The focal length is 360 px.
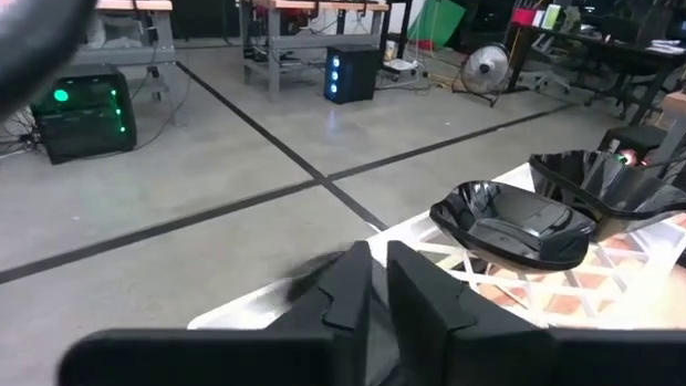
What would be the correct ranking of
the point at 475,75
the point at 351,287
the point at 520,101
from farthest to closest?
the point at 520,101, the point at 475,75, the point at 351,287

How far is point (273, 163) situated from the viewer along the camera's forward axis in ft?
7.455

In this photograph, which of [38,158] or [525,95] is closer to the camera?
[38,158]

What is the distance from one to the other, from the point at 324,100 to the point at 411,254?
3.396 meters

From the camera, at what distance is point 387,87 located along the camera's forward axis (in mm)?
3841

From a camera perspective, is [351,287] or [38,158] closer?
[351,287]

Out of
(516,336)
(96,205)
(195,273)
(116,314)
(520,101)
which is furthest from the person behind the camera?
(520,101)

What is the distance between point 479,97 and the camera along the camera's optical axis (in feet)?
12.947

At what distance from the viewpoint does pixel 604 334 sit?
3.5 centimetres

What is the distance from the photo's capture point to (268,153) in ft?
7.805

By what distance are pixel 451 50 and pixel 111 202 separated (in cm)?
443.8

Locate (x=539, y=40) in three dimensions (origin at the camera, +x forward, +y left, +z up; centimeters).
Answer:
(392.3, -217.7, 169.0)

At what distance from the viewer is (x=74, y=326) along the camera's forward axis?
3.921 feet

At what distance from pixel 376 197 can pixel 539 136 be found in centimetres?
197.2

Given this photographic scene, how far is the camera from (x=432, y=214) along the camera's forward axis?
24.3 cm

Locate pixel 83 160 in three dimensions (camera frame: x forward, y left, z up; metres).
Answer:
(2.050, 1.483, 0.183)

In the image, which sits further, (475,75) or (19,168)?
(475,75)

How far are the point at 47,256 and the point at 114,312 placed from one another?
460 mm

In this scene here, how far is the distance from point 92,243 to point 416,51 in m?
4.153

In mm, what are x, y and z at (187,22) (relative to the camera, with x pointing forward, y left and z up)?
(3763, 1625, 1782)

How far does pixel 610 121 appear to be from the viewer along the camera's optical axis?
3740mm

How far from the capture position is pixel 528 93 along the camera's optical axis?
14.262ft

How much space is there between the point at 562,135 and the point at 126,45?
3.578 m
